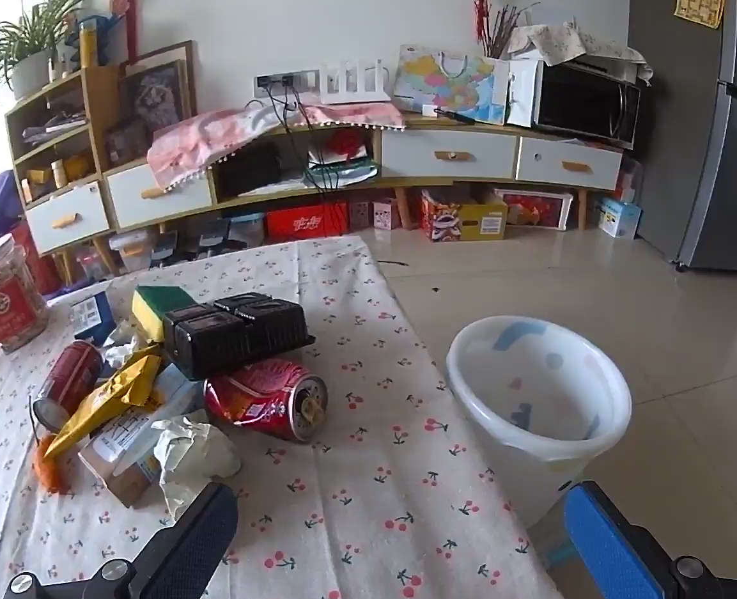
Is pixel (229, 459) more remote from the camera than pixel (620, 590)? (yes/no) yes
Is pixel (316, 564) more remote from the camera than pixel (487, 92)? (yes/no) no
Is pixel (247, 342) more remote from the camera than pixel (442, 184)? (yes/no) no
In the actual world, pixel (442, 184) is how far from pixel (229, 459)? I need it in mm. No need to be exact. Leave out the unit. 1221
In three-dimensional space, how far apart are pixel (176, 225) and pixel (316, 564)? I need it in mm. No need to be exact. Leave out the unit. 1304
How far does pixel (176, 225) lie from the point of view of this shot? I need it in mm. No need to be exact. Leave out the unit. 1245
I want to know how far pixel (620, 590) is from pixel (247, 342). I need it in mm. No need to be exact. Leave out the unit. 277
